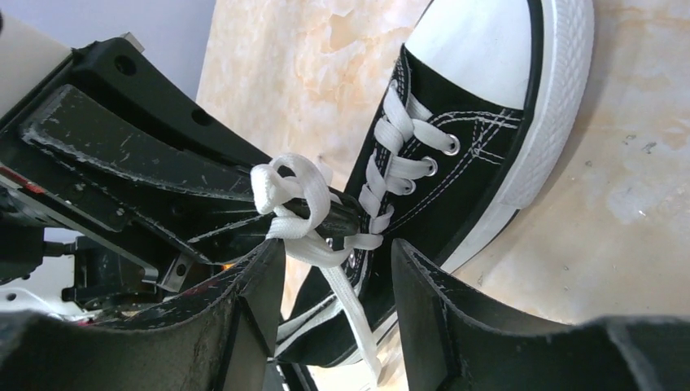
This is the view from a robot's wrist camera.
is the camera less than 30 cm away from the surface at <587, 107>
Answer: yes
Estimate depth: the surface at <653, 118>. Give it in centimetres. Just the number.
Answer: 12.3
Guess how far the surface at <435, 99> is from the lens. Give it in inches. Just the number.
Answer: 6.0
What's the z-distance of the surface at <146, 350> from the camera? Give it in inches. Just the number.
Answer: 1.8
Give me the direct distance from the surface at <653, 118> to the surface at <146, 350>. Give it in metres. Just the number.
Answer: 0.163
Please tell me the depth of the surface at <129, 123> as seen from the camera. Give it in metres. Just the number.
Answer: 0.143
